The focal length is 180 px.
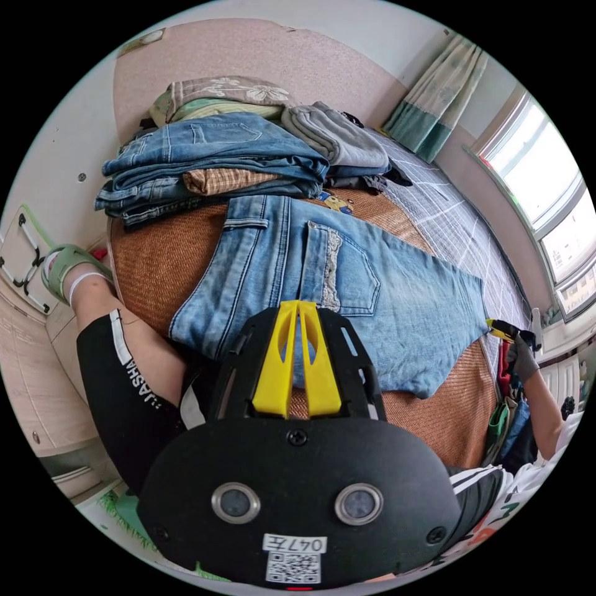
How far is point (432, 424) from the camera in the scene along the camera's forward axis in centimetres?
35.7

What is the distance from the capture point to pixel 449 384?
1.375 ft

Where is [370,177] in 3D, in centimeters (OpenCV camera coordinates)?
(30.1, -55.0, 61.0)

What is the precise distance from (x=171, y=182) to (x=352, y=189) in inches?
25.25

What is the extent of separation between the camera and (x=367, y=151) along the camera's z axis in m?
0.495

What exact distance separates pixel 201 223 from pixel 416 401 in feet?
2.399

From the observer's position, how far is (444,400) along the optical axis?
0.395 metres

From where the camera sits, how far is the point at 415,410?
0.356 meters

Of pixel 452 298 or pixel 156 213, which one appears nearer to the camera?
pixel 156 213

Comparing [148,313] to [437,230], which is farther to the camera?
[437,230]

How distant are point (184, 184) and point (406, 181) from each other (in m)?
1.141

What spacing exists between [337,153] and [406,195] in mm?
590

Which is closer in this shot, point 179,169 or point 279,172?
point 179,169

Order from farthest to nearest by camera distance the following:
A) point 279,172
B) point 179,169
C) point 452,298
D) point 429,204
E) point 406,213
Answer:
1. point 429,204
2. point 406,213
3. point 452,298
4. point 279,172
5. point 179,169

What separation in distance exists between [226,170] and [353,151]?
1.482ft

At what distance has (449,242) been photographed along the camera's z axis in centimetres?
72.6

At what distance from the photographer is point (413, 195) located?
0.813 meters

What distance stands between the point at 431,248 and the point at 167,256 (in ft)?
3.056

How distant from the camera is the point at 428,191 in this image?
3.207 feet

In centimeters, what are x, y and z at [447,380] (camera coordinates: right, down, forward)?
(48.0, 25.3, 42.1)

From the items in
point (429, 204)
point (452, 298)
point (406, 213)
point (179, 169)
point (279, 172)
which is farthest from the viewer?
point (429, 204)

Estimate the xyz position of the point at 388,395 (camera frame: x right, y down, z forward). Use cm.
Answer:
(20.7, 21.7, 35.4)

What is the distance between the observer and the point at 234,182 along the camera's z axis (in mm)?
342
